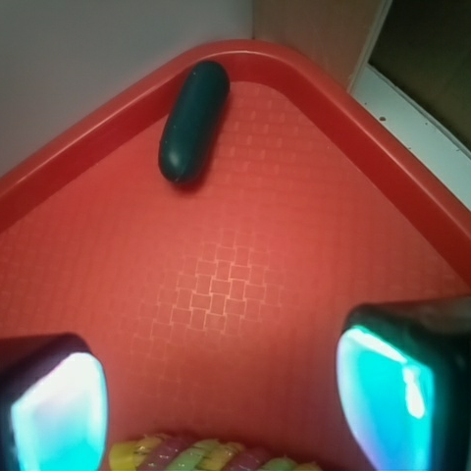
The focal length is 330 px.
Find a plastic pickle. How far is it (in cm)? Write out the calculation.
Location: (193, 120)
Endpoints: (170, 113), (218, 131)
Size in the image = √((218 - 170)² + (131 - 113)²) = 51 px
Real size ≈ 2.6 cm
Depth = focal length × real size / size in the image = 330 × 2.6 / 51 = 16.8 cm
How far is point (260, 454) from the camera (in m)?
0.130
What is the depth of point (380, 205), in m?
0.162
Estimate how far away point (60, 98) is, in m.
0.161
